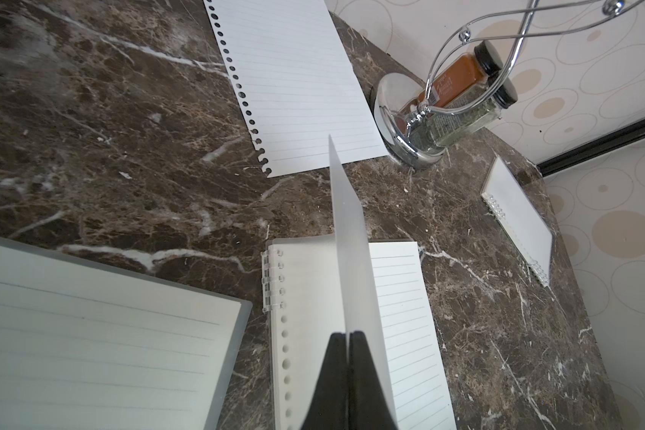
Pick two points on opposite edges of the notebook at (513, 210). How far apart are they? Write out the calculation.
Real size ≈ 21.7 cm
Edges: (488, 173), (550, 264)
Size in the image = √((550 - 488)² + (264 - 173)²) = 110 px
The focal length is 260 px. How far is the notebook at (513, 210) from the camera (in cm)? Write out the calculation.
Distance = focal length · real size / size in the image = 260 · 21.7 / 110 = 51.3 cm
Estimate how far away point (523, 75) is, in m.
0.515
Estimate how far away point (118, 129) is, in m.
0.181
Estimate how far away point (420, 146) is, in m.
0.361
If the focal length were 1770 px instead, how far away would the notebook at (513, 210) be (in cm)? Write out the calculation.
Distance = focal length · real size / size in the image = 1770 · 21.7 / 110 = 349.2 cm
